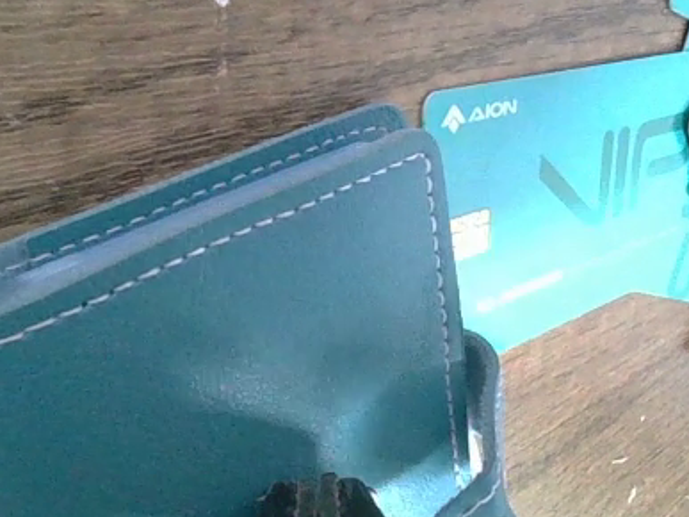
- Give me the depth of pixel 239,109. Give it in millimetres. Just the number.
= 94
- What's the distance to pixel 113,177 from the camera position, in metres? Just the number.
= 0.085
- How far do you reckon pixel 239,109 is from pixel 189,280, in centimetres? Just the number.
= 2.9
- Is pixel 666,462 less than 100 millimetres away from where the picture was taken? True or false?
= false
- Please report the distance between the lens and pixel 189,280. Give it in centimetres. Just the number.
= 7.6
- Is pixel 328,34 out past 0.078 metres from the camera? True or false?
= true
